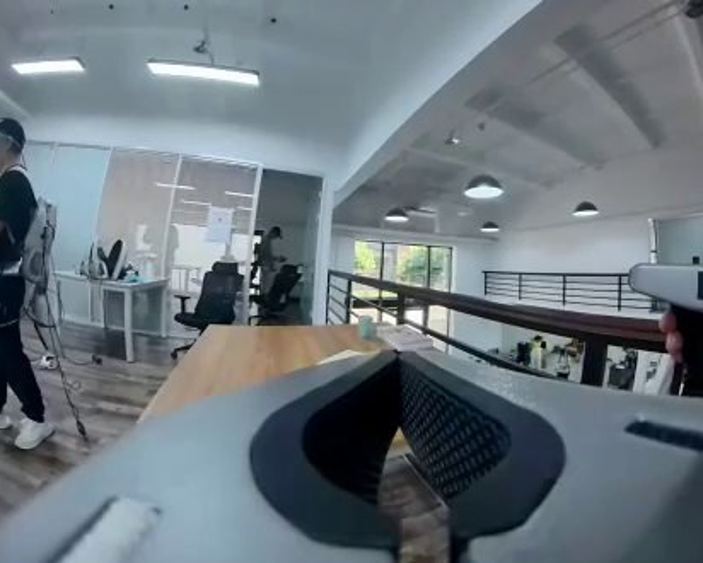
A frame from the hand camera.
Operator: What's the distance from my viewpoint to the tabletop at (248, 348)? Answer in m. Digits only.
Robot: 1.077
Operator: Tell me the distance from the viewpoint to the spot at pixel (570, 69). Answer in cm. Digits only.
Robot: 179.1
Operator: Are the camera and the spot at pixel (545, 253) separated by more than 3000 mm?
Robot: Yep
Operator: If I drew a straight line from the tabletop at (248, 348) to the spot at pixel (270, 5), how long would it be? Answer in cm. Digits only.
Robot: 323.2
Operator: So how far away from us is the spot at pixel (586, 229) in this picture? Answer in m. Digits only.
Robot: 4.561
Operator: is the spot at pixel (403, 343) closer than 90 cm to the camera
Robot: Nope
